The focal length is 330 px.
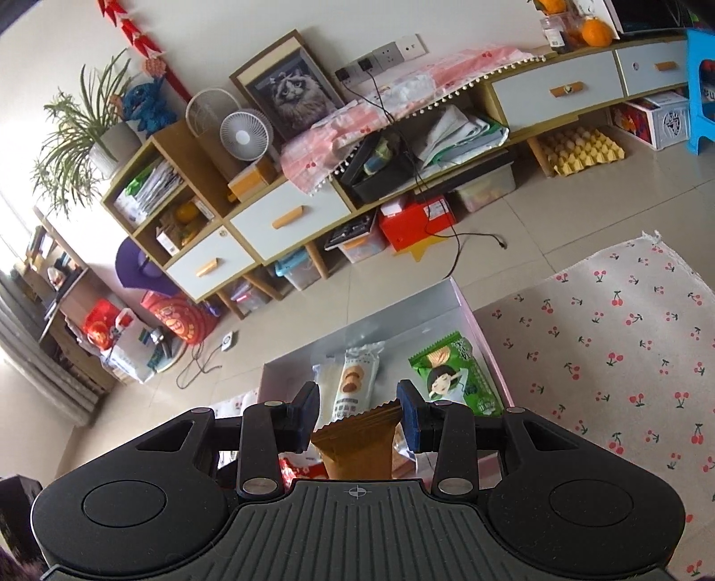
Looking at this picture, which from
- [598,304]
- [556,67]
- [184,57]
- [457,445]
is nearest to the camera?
[457,445]

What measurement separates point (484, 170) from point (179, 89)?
1.127 meters

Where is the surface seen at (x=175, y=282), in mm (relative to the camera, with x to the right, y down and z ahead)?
(-737, -104, 1201)

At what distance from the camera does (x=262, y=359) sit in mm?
1116

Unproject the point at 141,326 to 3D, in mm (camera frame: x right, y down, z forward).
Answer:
(-1194, 101, 1560)

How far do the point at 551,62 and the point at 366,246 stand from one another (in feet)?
2.820

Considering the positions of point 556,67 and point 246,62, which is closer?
point 556,67

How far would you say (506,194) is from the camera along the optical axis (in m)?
0.978

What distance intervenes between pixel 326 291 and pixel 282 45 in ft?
2.917

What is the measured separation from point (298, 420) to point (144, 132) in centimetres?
137.4

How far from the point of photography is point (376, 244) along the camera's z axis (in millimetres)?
1120

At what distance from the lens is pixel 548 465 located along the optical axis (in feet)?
0.187

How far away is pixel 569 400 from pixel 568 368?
0.031 m

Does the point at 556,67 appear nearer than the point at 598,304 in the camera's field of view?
No

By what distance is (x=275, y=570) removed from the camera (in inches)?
1.41

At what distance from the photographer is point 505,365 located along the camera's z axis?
288mm

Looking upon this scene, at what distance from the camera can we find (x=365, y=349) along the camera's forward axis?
0.370 meters

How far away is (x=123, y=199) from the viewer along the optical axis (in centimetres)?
96.7

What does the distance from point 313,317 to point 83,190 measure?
117.2cm

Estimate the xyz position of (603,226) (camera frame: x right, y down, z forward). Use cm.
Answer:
(64.6, -21.5, 69.0)

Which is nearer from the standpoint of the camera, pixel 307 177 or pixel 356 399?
pixel 356 399

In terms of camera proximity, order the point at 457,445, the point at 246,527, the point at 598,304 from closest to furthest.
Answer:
1. the point at 246,527
2. the point at 457,445
3. the point at 598,304

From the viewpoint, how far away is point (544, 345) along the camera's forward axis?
27.5 cm
